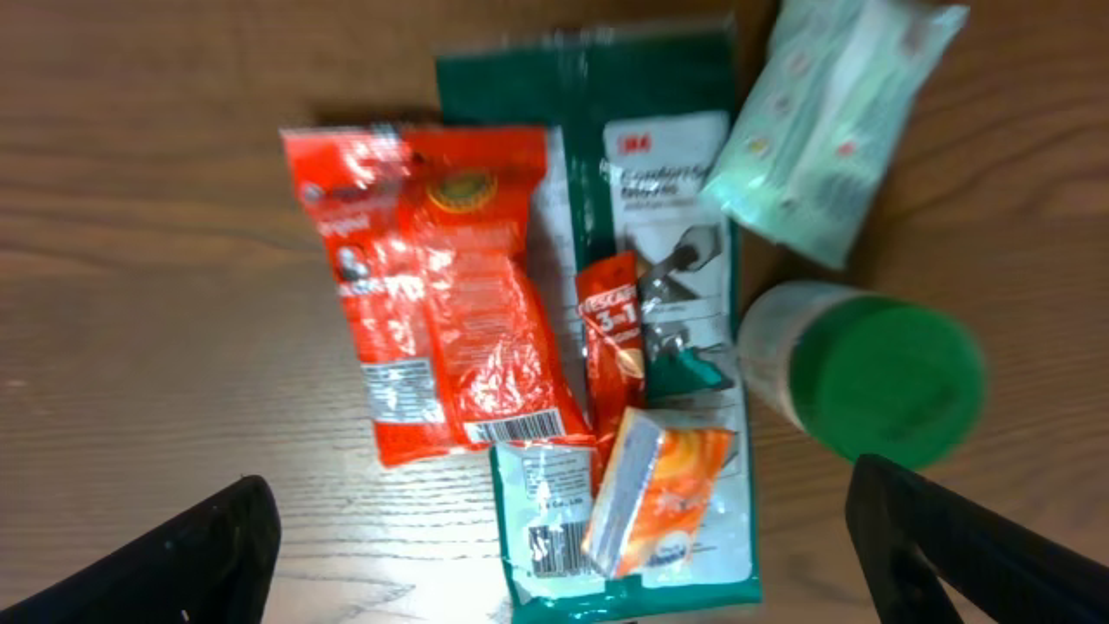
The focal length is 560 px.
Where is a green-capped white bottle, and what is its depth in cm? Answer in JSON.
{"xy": [875, 373], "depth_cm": 21.2}
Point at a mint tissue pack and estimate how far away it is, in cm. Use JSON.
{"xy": [832, 122], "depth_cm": 25.1}
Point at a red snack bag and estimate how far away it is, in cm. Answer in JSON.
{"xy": [442, 286], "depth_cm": 23.9}
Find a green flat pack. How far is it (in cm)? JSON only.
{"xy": [650, 191], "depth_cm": 26.4}
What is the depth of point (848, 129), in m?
0.253
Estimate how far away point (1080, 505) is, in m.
0.321
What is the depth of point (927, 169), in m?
0.285
